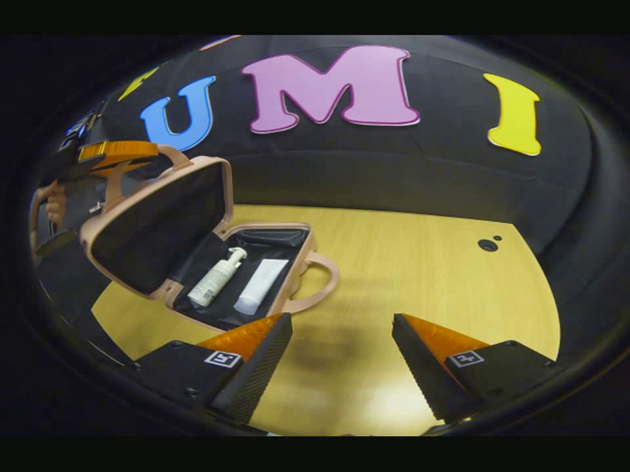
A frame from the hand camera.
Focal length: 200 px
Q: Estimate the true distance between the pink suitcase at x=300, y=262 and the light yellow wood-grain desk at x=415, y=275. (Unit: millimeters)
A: roughly 217 millimeters
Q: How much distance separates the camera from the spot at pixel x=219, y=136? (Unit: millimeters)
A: roughly 430 millimeters
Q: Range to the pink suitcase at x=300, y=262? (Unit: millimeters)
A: roughly 345 millimeters
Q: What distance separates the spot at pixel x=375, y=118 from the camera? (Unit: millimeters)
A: roughly 316 millimeters
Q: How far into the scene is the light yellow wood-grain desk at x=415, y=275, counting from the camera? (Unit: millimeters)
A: roughly 335 millimeters
